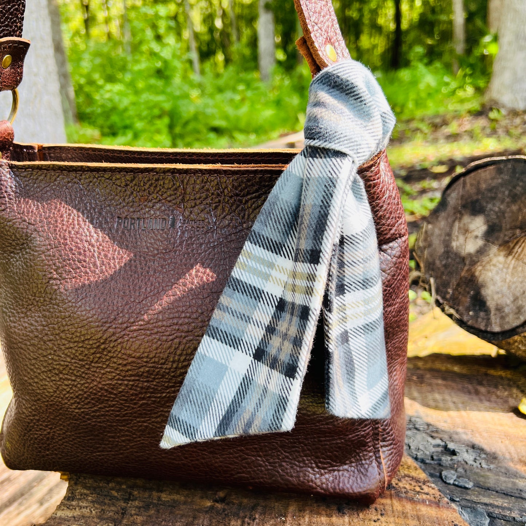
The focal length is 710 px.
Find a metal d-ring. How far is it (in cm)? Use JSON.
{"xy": [14, 106], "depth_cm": 48.9}
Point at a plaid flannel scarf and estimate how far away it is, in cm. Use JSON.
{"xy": [300, 283], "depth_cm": 39.7}
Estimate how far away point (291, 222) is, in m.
0.40
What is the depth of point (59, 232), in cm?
45.2
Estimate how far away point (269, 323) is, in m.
0.41
